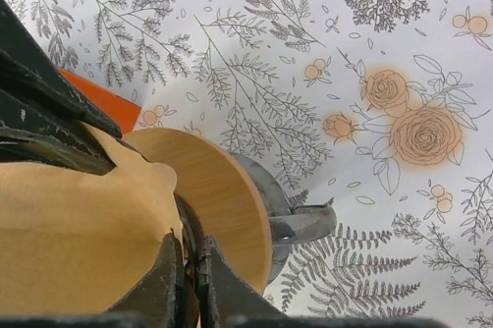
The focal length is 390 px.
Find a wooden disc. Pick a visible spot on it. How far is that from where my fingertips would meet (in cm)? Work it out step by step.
Where the fingertips would meet: at (193, 244), depth: about 14.9 cm
Wooden disc: at (223, 196), depth: about 17.4 cm
Forward = object depth - fingertip depth = 17.4 - 14.9 = 2.5 cm
Right of the fingertips: about 1.3 cm
Down from the fingertips: about -1.8 cm
Straight-line distance = sqrt(forward^2 + right^2 + down^2) = sqrt(2.5^2 + 1.3^2 + (-1.8)^2) = 3.3 cm
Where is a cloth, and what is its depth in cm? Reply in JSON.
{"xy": [360, 77], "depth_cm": 27.0}
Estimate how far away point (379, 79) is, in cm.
26.7
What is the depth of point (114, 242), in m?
0.156
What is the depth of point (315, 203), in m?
0.281
